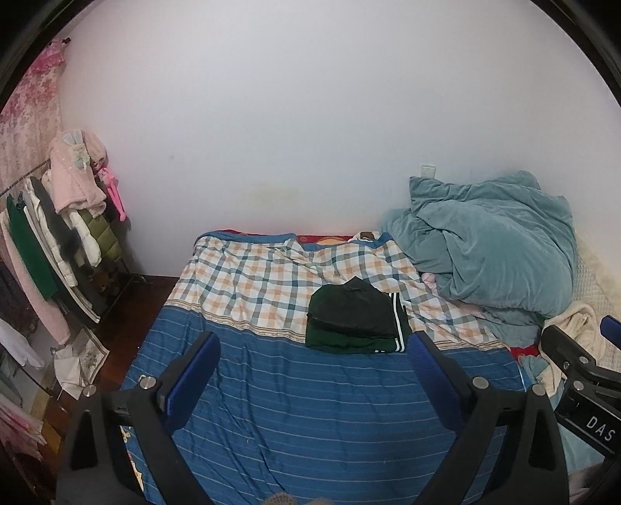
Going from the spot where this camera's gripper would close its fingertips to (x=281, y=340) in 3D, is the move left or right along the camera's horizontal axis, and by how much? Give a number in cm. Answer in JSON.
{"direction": "left", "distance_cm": 11.0}

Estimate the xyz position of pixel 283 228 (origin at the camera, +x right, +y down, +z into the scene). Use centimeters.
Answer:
(-16.3, -20.3, 135.0)

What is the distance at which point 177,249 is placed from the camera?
1528 mm

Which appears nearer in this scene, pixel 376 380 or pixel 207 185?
pixel 376 380

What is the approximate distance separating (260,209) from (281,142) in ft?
1.30

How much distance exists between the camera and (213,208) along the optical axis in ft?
4.27

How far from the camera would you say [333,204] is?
1.24 meters

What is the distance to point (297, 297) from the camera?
38.02 inches

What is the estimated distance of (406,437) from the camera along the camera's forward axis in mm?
513

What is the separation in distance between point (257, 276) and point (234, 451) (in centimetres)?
74.6

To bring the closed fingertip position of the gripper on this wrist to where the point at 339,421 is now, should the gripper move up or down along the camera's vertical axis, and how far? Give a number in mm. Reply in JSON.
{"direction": "down", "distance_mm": 418}

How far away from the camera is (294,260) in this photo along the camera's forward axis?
114.5 cm

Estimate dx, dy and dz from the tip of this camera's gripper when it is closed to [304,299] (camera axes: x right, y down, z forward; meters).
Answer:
(-0.031, 0.108, 0.830)

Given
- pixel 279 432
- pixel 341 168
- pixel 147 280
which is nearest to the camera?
pixel 279 432

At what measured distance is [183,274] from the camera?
3.529 feet

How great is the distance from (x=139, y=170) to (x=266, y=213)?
0.92 m

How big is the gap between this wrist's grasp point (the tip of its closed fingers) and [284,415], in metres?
0.62

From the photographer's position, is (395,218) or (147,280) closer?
(395,218)

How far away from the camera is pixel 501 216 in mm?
715

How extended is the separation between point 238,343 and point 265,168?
0.84 meters

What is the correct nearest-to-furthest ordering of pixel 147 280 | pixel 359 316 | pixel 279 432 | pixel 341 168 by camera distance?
pixel 279 432 < pixel 359 316 < pixel 341 168 < pixel 147 280

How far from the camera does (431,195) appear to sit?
1.04 m

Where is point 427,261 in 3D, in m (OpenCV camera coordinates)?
(0.481, -0.011, 0.924)

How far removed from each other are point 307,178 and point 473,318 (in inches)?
39.37

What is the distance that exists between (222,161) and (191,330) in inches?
33.70

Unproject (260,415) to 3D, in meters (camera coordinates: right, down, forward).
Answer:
(-0.152, 0.444, 0.588)

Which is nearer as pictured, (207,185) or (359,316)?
(359,316)
